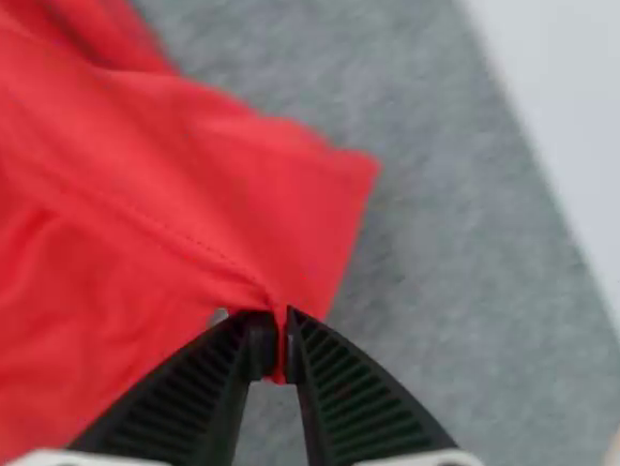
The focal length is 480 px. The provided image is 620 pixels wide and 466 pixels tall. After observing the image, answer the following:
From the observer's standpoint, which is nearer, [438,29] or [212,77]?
[212,77]

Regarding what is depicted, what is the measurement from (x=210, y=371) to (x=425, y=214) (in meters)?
0.241

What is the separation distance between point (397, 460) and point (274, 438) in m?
0.234

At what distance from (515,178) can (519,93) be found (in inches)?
2.38

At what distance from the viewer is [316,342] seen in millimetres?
116

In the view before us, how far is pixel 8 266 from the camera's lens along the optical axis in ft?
0.594

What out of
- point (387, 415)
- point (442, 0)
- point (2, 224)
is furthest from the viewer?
point (442, 0)

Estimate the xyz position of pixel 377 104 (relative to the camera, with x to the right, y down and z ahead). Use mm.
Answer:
(40, -77, 288)

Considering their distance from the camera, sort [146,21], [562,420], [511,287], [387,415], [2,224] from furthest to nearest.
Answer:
[562,420], [511,287], [146,21], [2,224], [387,415]

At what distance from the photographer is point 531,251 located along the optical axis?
377 mm

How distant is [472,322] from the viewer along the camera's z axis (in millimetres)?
358

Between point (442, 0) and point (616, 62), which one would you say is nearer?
point (616, 62)

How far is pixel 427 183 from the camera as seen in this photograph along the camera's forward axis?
1.038 feet

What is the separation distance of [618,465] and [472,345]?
24.0 centimetres

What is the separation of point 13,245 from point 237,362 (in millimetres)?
122

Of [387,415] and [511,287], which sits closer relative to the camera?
[387,415]

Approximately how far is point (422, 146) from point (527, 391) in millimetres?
235

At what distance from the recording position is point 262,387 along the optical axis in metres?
0.280

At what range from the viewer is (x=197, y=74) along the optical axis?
23.5 cm

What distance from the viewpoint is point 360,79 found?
11.01 inches

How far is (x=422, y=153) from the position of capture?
0.310 metres

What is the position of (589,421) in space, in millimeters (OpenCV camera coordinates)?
(262, 177, 455)

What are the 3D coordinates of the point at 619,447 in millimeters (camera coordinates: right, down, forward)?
(301, 209, 470)
